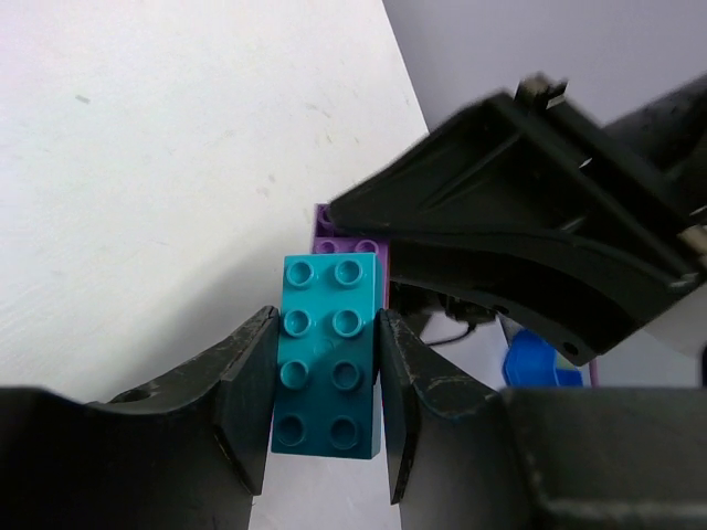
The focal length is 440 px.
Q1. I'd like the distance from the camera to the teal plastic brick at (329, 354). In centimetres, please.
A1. The depth is 13.5 cm.

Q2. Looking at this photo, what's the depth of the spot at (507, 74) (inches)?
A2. Looks like 23.6 in.

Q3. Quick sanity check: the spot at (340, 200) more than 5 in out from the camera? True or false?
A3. True

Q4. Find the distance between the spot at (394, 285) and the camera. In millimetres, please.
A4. The spot at (394, 285) sits about 496 mm away.

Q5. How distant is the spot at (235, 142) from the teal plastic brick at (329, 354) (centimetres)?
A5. My estimate is 27.7 cm.

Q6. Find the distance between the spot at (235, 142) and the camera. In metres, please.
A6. It's 0.362 m away.

